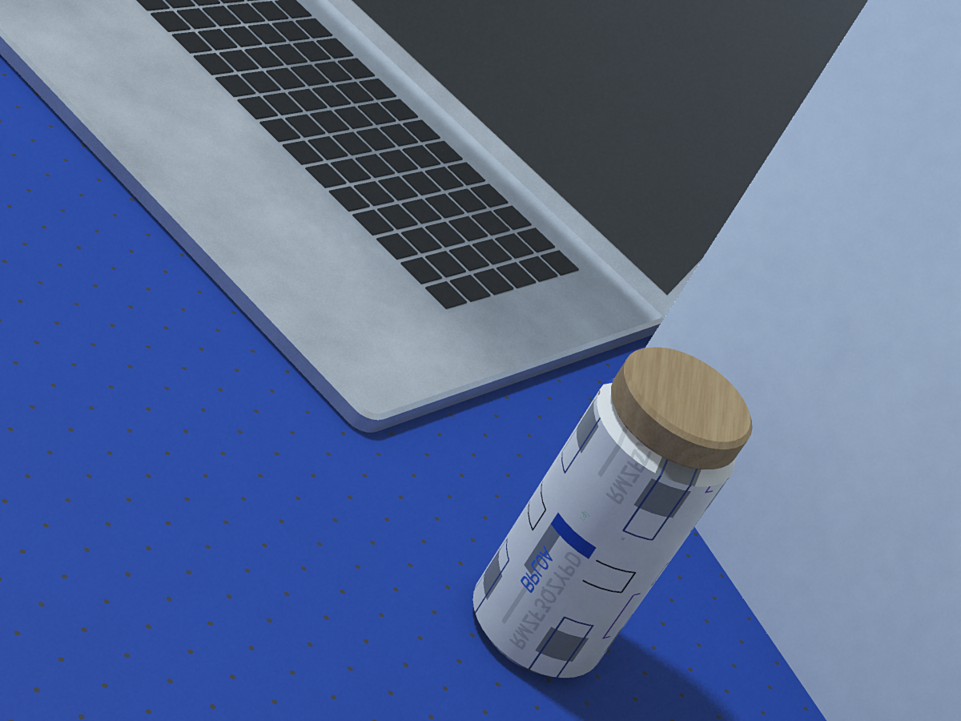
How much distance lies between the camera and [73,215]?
92.5 cm

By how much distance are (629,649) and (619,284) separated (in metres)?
0.265

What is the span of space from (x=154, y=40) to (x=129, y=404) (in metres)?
0.281

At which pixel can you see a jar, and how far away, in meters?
(612,512), 0.769 meters

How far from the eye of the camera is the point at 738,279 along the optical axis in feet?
3.056

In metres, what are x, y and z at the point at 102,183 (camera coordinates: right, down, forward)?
(-0.182, -0.085, 0.954)

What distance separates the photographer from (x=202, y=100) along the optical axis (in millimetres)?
1027

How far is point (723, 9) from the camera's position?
108.9 centimetres

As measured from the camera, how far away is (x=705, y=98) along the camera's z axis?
1082 mm

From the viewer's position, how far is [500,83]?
112.3cm

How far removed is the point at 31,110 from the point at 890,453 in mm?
444

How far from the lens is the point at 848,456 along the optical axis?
2.880 ft

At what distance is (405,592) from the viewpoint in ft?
2.722

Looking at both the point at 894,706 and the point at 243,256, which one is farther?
the point at 243,256

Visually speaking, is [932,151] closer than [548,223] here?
Yes

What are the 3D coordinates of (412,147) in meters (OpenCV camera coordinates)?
(-0.037, -0.116, 1.083)

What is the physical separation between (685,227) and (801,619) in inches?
10.12

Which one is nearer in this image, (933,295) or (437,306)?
(933,295)
